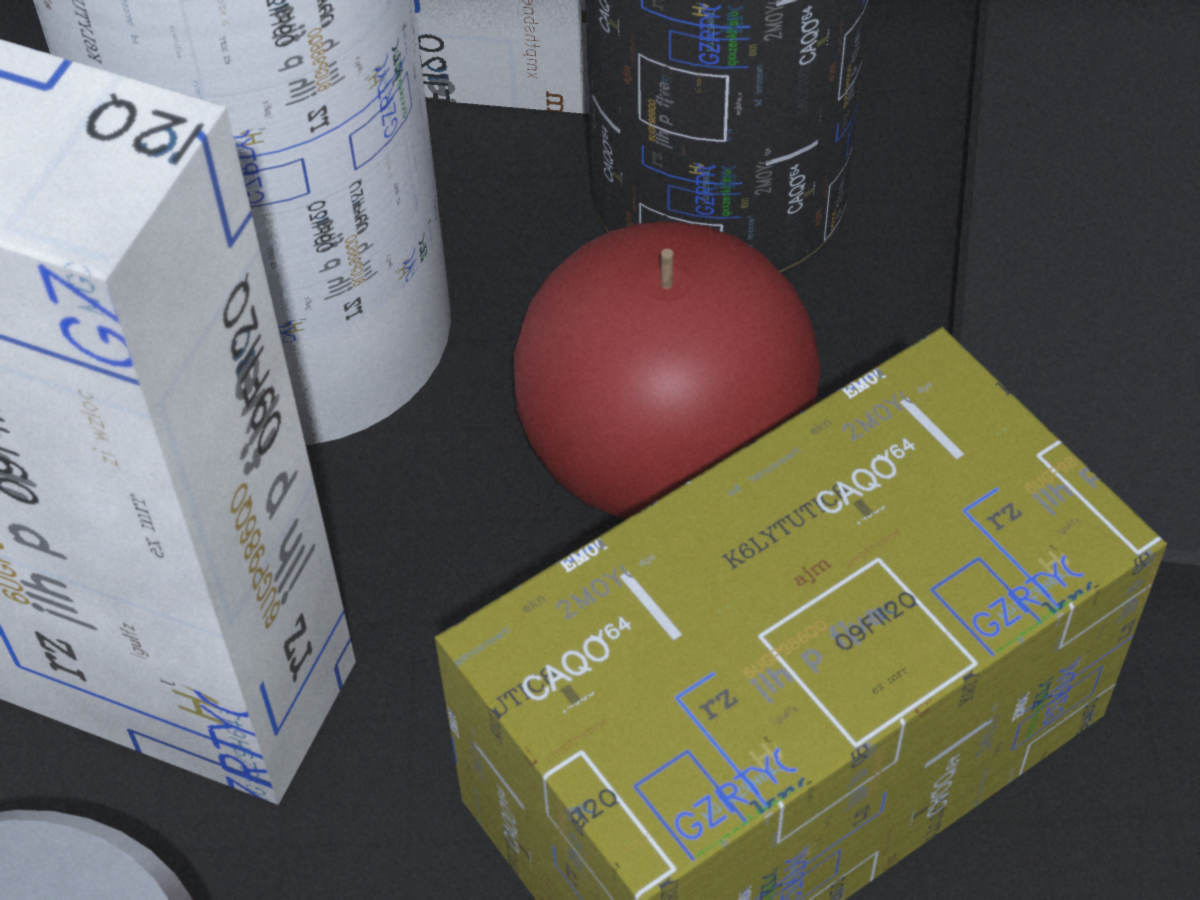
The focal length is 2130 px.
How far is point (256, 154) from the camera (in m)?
0.43
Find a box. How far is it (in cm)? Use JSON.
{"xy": [802, 650], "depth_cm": 39.4}
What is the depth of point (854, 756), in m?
0.38
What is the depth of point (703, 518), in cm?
41.2
